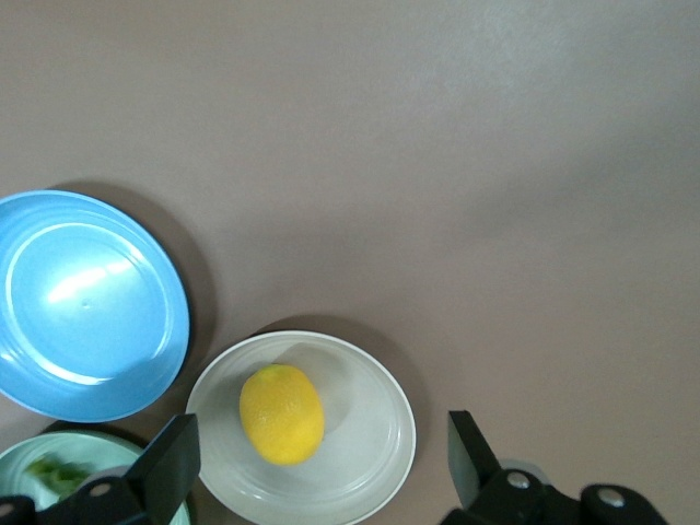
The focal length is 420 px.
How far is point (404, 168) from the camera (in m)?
0.329
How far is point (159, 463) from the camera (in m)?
0.118
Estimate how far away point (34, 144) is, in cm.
33.7
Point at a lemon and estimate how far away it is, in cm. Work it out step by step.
Position in the image: (280, 405)
Endpoints: (259, 370), (304, 460)
Span in pixels = √((304 − 259)² + (460 − 370)²) = 101 px
Actual span ≈ 7.9 cm
Depth = focal length × actual span / span in pixels = 420 × 7.9 / 101 = 32.9 cm
